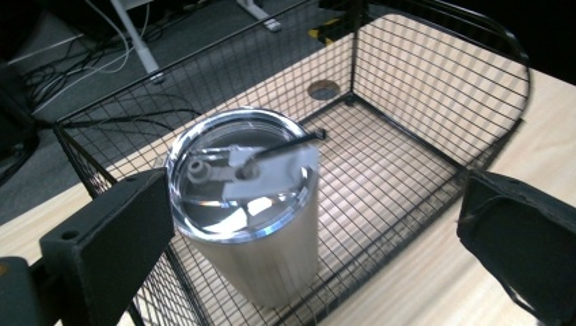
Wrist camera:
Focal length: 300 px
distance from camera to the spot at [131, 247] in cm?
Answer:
7.0 cm
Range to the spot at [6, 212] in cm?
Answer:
114.1 cm
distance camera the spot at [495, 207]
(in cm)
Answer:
6.9 cm
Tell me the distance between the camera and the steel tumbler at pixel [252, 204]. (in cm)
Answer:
14.7 cm
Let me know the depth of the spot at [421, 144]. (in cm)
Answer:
36.8 cm
